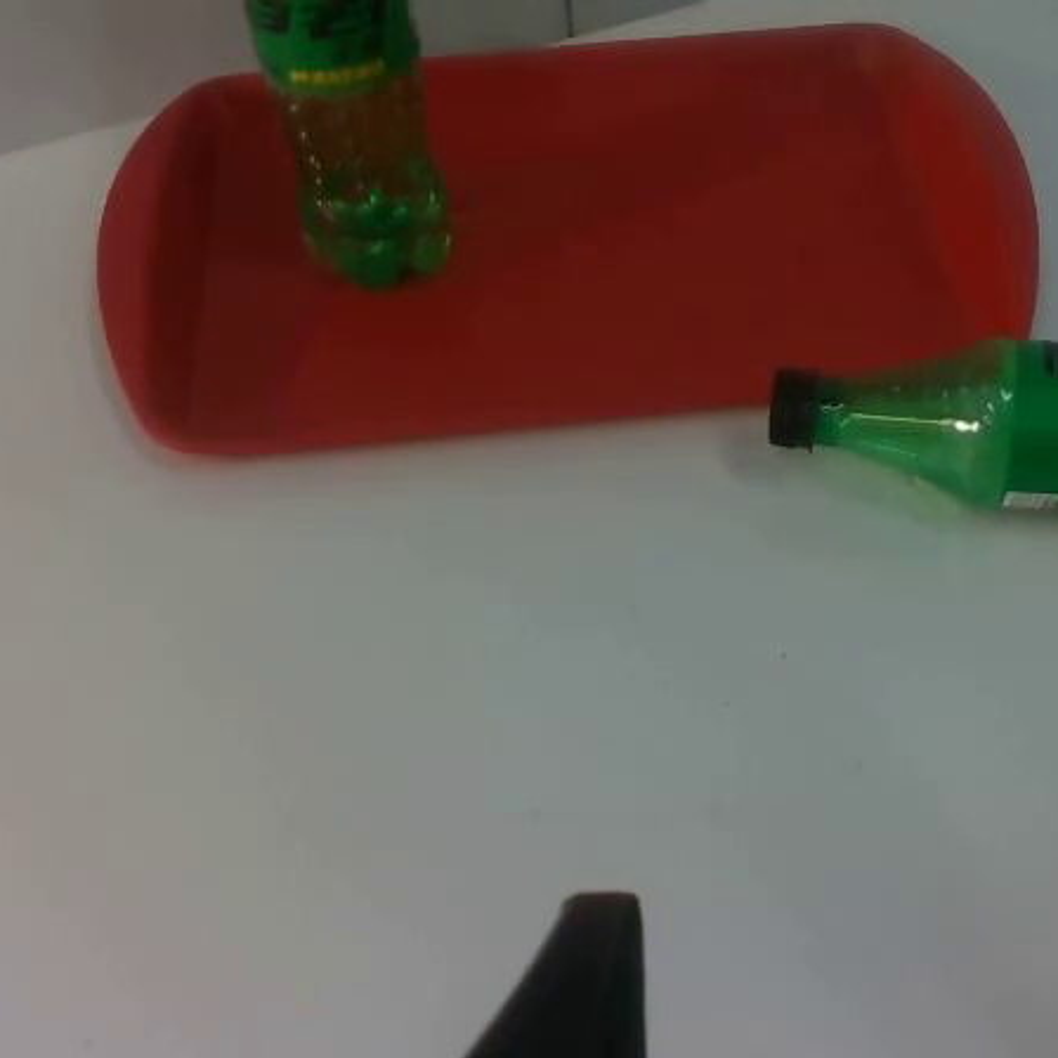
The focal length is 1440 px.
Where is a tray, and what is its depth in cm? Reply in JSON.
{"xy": [697, 237], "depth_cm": 63.1}
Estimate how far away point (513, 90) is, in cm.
69.2
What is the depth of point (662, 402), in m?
0.56
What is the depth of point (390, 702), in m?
0.48
